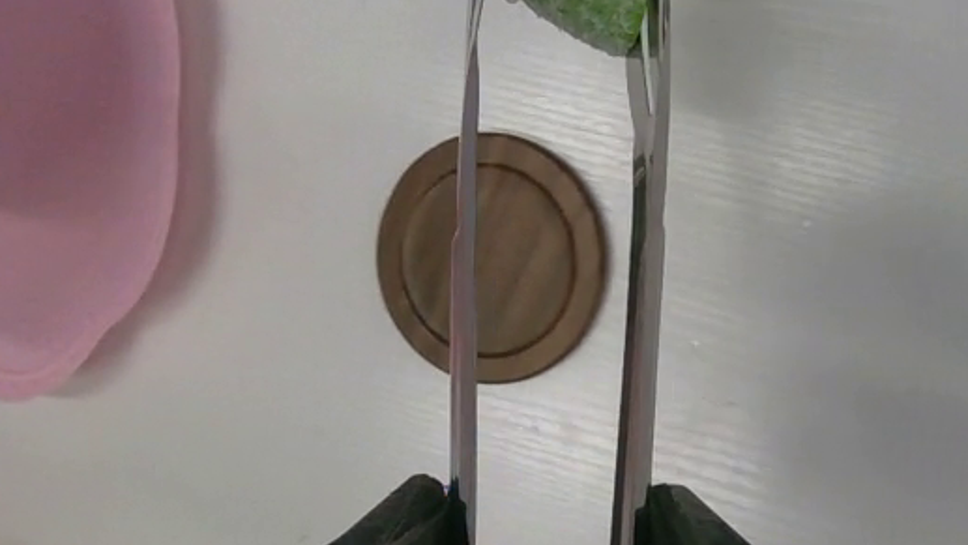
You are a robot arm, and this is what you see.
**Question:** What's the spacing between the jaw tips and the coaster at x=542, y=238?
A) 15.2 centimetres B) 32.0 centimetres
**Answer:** A

